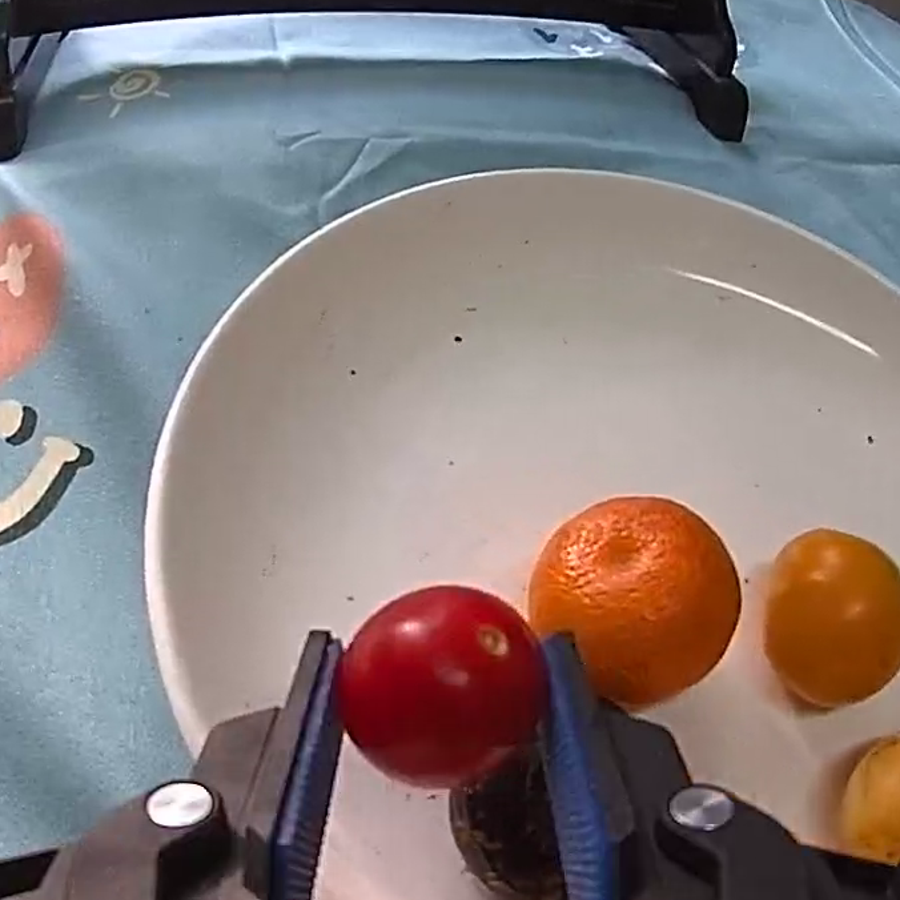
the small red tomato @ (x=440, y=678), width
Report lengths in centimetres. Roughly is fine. Around 3 centimetres
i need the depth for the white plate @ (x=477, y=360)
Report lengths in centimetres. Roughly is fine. Around 24 centimetres
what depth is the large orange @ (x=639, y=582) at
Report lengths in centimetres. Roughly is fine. Around 16 centimetres
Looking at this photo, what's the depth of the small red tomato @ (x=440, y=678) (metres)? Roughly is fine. Around 0.10 metres
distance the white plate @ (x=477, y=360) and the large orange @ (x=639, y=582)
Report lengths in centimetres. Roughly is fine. Around 10 centimetres
